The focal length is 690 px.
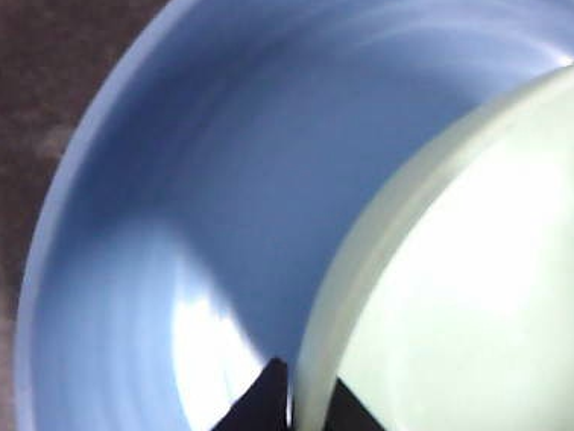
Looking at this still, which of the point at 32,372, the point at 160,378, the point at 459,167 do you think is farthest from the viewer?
the point at 160,378

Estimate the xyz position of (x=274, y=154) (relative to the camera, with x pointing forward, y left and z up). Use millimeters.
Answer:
(158, 3, 14)

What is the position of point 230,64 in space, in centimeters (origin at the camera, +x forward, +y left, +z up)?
(14.5, 1.2, 3.2)

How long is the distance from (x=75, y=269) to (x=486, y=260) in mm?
85

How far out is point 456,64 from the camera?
0.163 meters

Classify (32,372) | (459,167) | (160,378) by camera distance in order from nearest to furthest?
(459,167) → (32,372) → (160,378)

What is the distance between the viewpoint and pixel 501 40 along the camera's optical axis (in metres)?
0.164

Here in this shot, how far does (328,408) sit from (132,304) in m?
0.067

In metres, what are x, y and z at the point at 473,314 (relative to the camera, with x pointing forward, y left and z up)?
(0.147, -0.040, -0.021)

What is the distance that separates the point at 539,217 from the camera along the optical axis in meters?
0.144

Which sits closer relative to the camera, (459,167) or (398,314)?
(459,167)

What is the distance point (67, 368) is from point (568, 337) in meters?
0.108

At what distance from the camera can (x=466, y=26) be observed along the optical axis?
161mm

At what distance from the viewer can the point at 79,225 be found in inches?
5.27

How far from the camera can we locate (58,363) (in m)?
0.141

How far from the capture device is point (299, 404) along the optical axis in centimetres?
9.5

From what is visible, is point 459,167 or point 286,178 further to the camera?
point 286,178

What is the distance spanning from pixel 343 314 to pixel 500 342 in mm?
72

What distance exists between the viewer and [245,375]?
0.166 metres

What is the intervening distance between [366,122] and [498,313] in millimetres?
53

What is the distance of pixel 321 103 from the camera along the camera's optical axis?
159 mm

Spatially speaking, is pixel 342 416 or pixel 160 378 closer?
pixel 342 416

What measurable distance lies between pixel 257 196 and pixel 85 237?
0.040m
